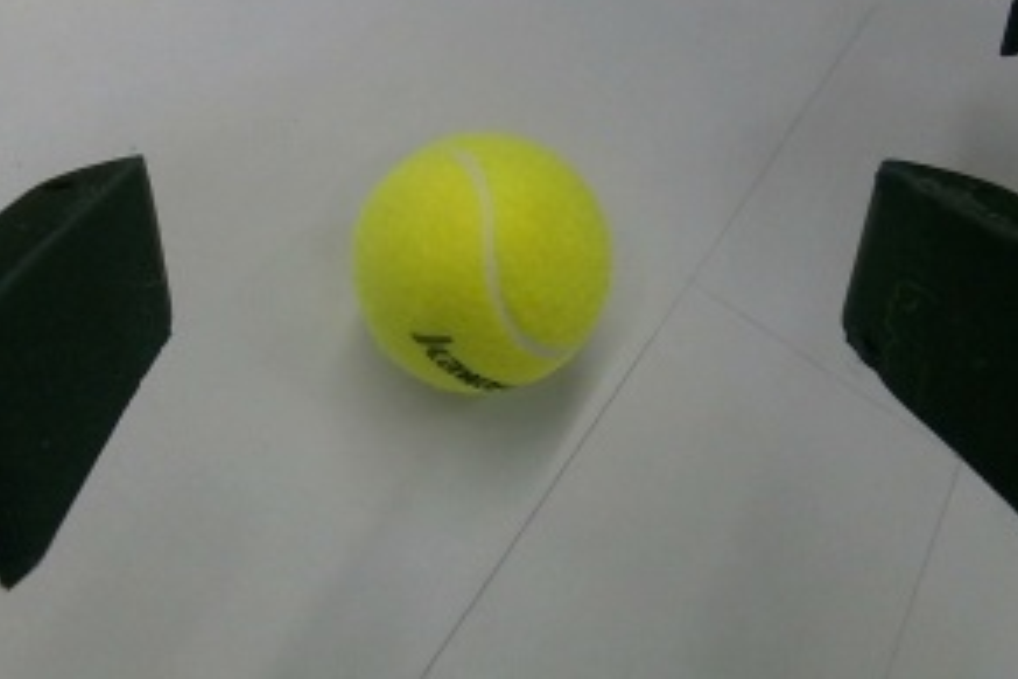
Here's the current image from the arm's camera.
the ball at pixel 481,260 observed depth (mm):
168
the ball at pixel 481,260 grip opening (mm):
62
